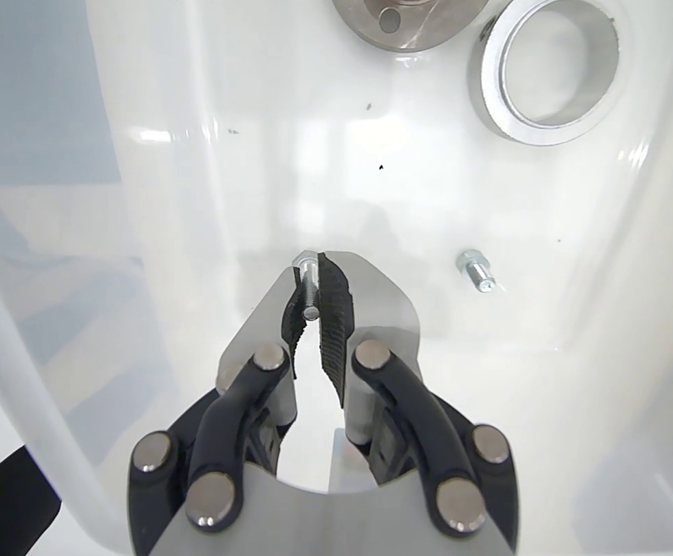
Work out which of the round metal disc located at 433,26 and the spot at 168,258 is closer to the camera.
[1] the round metal disc located at 433,26
[2] the spot at 168,258
Answer: 1
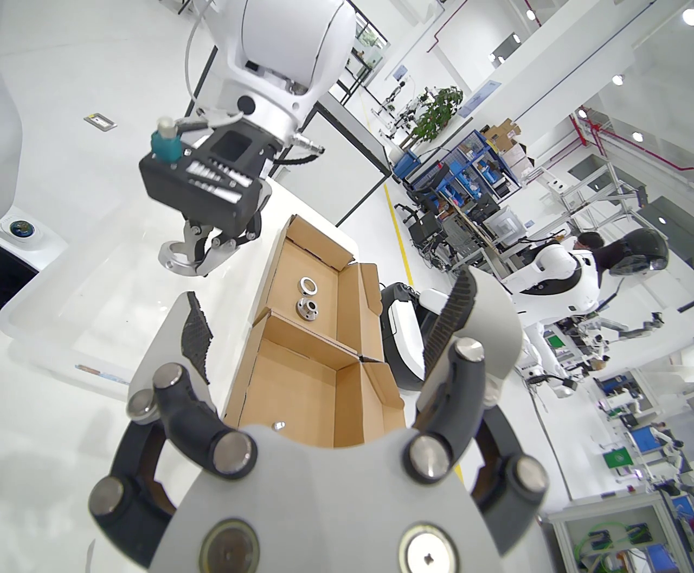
Work out which of the flanged bush located at 306,307 and the spot at 336,200 is closer to the camera.
[1] the spot at 336,200
[2] the flanged bush located at 306,307
Answer: 2
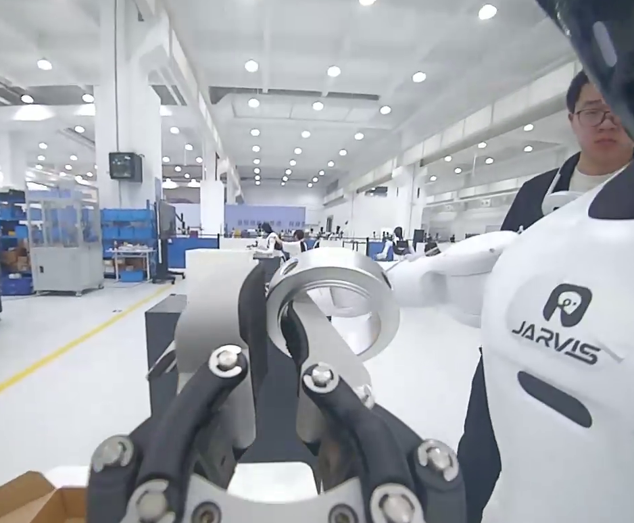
Work out which of the spot at 388,401 and the spot at 178,132 is closer to the camera.
[1] the spot at 388,401
[2] the spot at 178,132
Answer: 1
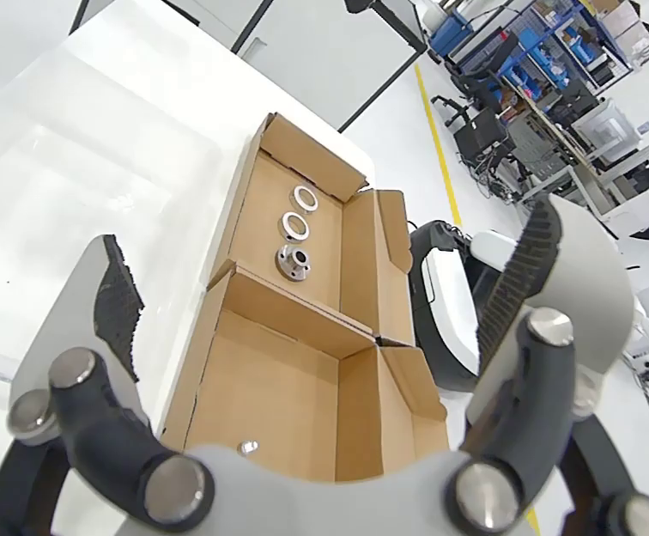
Work out which of the hub located at 294,260 and the spot at 8,350 is closer to the camera.
[1] the hub located at 294,260
[2] the spot at 8,350
Answer: 2
